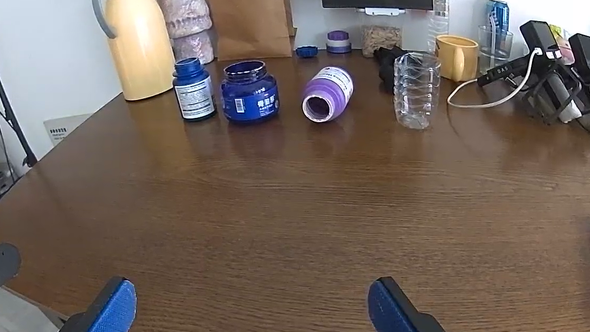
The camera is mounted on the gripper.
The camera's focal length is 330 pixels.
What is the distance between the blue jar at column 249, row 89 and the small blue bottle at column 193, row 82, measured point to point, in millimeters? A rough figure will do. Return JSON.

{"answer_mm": 100}

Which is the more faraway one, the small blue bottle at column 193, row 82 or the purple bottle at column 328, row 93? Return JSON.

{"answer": "small blue bottle"}

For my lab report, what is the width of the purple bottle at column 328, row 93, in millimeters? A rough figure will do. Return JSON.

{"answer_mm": 61}

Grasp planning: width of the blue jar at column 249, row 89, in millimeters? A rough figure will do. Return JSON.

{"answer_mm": 81}

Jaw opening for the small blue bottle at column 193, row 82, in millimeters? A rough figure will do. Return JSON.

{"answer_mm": 59}

